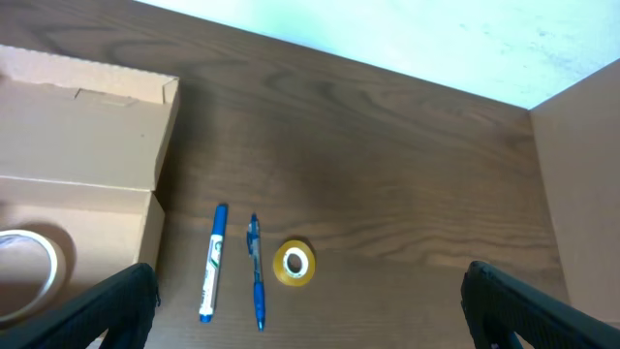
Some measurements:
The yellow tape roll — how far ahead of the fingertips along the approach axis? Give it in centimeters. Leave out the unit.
24.0

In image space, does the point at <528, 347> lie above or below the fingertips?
below

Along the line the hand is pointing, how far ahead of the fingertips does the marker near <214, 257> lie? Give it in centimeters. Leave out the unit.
23.8

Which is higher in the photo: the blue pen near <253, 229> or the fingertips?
the blue pen near <253, 229>

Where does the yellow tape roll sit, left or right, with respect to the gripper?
left

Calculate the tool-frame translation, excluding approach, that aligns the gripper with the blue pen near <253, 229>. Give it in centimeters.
left by 7.5, then down by 17.4

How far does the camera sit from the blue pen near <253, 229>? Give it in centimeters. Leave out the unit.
42.4

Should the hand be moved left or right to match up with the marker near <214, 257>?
left

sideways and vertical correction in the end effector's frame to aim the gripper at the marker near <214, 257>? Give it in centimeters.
left by 11.7, then down by 18.6

